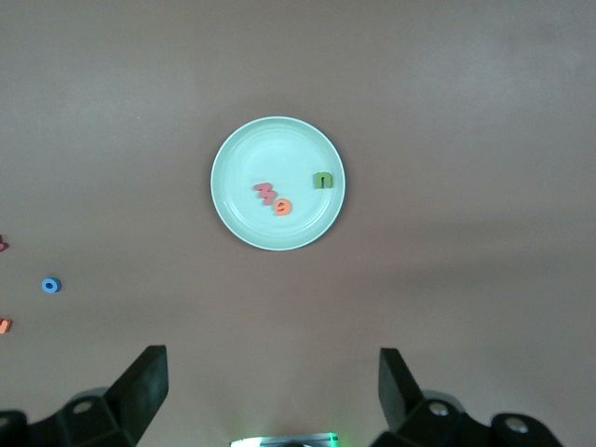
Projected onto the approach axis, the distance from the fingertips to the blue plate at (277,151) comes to 0.394 m.
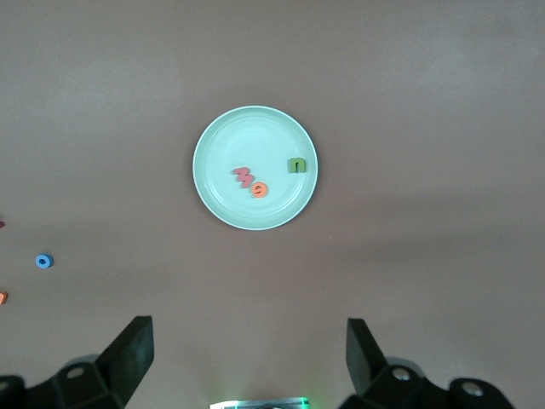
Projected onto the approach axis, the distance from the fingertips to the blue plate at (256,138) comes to 0.384 m.
